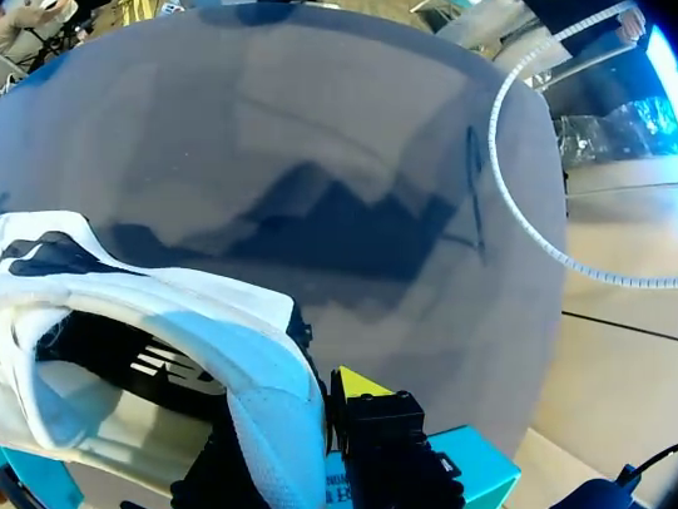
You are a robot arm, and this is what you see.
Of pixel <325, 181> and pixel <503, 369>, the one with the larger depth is pixel <503, 369>.
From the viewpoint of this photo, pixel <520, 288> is 34.3 cm away.
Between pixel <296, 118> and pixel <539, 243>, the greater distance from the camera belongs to pixel <539, 243>.
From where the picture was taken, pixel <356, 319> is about 28.3 cm away.
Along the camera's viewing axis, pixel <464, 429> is 31.8 cm out.
